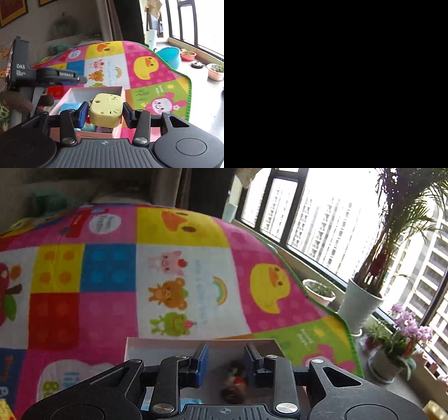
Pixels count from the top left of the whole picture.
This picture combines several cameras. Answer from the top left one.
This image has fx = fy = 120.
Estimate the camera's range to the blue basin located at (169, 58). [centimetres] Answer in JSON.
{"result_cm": 108.4}
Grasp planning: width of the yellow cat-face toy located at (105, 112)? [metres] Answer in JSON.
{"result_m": 0.032}
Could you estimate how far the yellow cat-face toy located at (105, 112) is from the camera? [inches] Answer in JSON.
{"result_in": 4.5}
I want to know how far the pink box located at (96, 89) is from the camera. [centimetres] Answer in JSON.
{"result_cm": 41.6}
